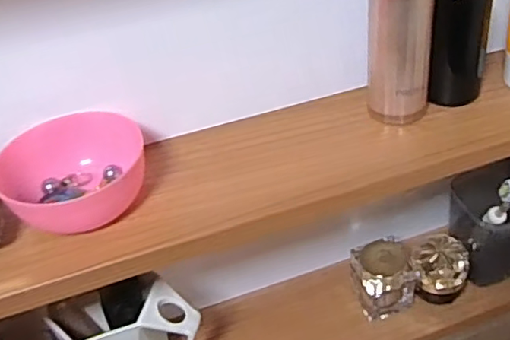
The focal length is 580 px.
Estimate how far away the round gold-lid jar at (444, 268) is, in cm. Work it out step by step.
Edge pixels: (441, 233), (440, 304)
Real size: about 6.4 cm
Apparent size = sqrt((441 - 440)^2 + (304 - 233)^2) = 71 px
Distance = focal length * real size / apparent size = 580 * 6.4 / 71 = 52.3 cm
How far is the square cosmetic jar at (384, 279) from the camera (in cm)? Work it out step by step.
Edge pixels: (375, 240), (395, 312)
Real size: about 6.6 cm
Apparent size = sqrt((395 - 375)^2 + (312 - 240)^2) = 75 px
Distance = focal length * real size / apparent size = 580 * 6.6 / 75 = 51.0 cm
